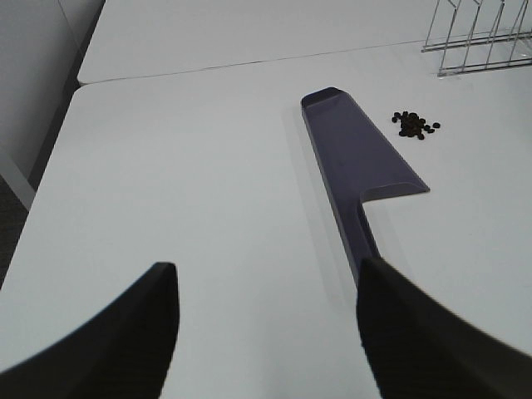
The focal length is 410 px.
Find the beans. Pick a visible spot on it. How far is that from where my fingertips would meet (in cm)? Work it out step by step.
Where the fingertips would meet: at (264, 289), depth ≈ 12.1 cm
Beans: at (415, 125), depth ≈ 56.4 cm
Ahead = object depth − fingertip depth = 56.4 − 12.1 = 44.3 cm
Right of the fingertips ≈ 20.6 cm
Down from the fingertips ≈ -10.9 cm
Distance = √(ahead² + right² + down²) = √(44.3² + 20.6² + (-10.9)²) = 50.1 cm
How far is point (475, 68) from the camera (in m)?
0.645
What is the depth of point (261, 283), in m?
0.412
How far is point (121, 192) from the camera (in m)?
0.519
